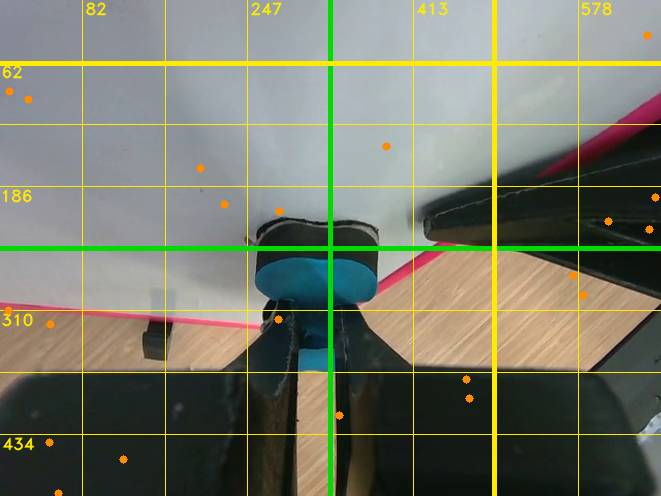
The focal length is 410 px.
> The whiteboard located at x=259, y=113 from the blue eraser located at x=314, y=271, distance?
48 mm
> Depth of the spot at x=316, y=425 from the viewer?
303 mm
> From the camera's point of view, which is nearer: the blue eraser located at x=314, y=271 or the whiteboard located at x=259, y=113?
the whiteboard
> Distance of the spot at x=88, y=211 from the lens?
116 mm
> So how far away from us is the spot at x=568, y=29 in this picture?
66 mm
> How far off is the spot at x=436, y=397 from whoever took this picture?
33 mm
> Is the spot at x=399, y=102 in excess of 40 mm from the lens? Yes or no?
yes
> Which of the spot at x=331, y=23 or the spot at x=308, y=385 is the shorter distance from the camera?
the spot at x=331, y=23
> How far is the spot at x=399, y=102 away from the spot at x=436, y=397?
62 mm
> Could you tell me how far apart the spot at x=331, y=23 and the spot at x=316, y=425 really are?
291 mm
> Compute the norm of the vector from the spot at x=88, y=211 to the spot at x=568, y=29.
123 mm
